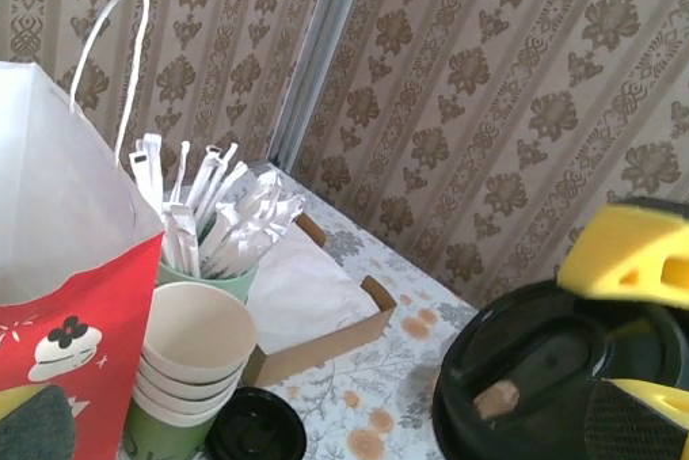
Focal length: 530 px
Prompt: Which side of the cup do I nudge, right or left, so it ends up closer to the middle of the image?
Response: left

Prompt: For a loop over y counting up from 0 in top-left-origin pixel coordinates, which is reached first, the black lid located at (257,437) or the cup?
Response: the cup

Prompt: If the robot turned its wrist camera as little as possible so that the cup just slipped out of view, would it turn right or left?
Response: right

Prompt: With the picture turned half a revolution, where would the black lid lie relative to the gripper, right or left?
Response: right

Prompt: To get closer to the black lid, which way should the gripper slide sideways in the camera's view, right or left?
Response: left

